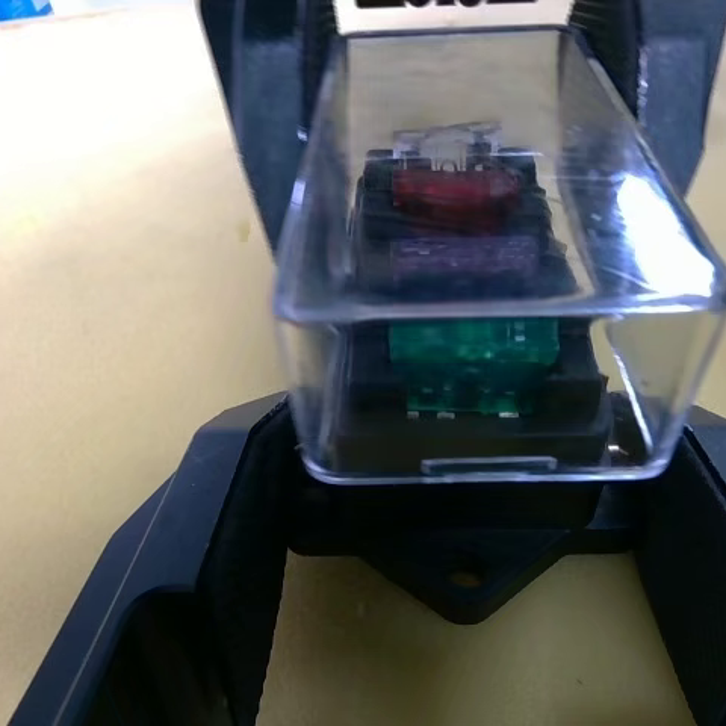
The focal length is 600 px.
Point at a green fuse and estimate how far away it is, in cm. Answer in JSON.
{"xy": [462, 366], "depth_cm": 6.7}
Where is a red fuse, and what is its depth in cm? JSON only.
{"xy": [472, 203], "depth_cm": 7.3}
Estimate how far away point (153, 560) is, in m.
0.058
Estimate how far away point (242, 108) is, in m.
0.077
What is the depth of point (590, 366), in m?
0.065
